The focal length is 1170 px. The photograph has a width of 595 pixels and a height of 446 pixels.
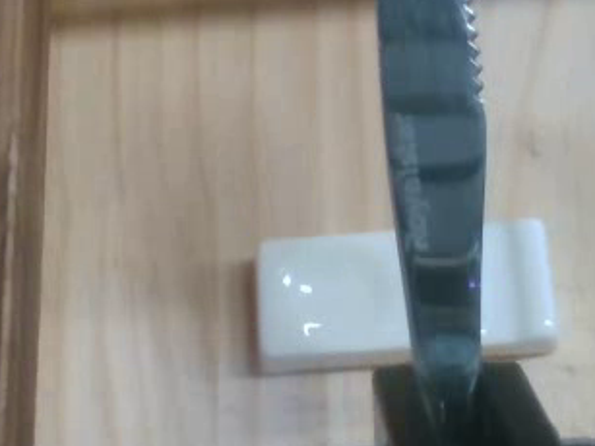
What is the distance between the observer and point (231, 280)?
30.6cm

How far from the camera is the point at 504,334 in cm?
28.3

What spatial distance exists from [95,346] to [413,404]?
15.1 cm

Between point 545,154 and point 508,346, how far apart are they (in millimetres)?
57

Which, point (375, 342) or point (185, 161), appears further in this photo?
point (185, 161)

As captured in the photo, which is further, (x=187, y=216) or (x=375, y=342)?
(x=187, y=216)

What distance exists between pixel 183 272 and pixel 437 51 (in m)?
0.16

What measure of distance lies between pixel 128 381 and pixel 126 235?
39 millimetres

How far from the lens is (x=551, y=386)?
11.54 inches

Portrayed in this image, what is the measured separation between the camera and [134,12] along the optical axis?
12.97 inches

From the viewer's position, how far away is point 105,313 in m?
0.31

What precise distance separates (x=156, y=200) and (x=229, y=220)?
0.02 metres

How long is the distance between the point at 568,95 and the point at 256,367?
0.361ft

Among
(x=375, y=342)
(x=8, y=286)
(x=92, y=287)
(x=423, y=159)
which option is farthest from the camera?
(x=92, y=287)

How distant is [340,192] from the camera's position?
1.019 feet

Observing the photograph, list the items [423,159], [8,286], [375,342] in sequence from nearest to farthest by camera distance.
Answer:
[423,159]
[8,286]
[375,342]

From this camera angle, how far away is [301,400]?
0.30 m

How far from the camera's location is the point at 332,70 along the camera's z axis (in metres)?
0.32

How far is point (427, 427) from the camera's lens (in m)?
0.16

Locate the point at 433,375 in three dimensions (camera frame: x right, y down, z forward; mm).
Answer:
(20, 23, 176)

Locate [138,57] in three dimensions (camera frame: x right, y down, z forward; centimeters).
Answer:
(-4.4, -4.6, 32.6)

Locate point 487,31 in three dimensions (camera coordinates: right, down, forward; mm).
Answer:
(52, -52, 323)

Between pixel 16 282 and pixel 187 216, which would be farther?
pixel 187 216
